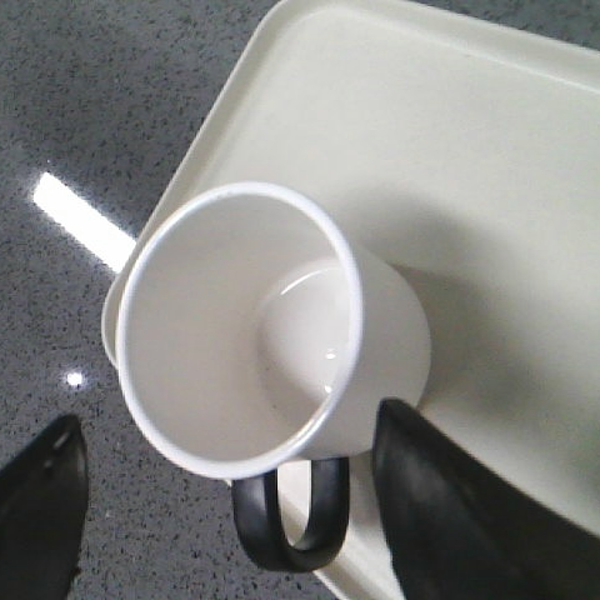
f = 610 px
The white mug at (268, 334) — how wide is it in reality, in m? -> Looks like 0.112 m.
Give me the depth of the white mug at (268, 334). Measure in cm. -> About 29.2 cm.
